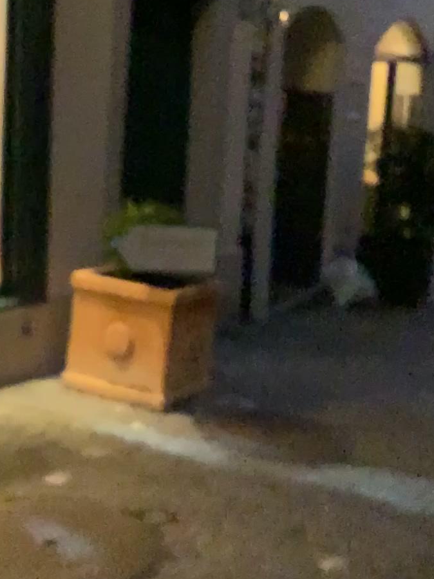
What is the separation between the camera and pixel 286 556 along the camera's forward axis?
3330mm

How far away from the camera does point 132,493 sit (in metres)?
3.78

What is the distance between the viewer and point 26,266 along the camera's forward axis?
4.96 m

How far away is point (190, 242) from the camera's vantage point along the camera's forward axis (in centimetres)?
496

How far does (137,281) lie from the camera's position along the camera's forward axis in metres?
4.98

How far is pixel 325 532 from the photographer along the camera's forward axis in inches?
141
